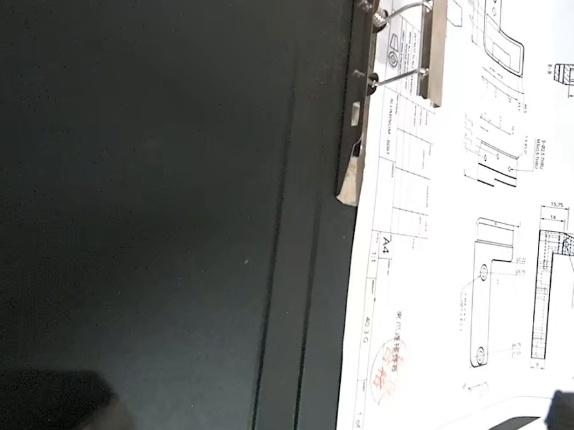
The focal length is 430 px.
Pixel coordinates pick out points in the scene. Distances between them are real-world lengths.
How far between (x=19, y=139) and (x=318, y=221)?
0.276 ft

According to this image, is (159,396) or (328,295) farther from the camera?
(328,295)

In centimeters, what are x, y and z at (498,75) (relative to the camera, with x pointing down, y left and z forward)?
(-7.5, -12.3, 23.2)

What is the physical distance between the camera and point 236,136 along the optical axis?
12.0 cm

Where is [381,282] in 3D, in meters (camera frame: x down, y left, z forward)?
(0.024, -0.037, 0.166)

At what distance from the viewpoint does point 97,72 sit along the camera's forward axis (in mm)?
98

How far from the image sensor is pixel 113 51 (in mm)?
100

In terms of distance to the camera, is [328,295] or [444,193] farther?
[444,193]

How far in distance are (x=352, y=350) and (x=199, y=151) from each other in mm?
88

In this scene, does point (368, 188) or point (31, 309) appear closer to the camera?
point (31, 309)

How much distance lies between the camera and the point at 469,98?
21.0 centimetres

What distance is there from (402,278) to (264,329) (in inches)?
2.79

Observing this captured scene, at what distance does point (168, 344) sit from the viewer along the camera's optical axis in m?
0.111

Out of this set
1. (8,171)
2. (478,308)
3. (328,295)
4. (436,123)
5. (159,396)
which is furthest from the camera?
(478,308)

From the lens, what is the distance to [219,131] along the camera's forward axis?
0.117 metres

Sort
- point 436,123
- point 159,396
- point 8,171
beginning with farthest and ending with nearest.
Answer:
1. point 436,123
2. point 159,396
3. point 8,171

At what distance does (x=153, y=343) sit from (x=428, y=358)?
126 millimetres

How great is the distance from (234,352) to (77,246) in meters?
0.049

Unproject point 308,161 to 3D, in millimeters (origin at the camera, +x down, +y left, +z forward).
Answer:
(-16, -8, 138)

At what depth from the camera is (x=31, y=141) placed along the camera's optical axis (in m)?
0.091

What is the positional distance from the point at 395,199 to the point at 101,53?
115 millimetres

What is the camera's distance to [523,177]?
25.2 centimetres

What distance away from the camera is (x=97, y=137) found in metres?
0.098
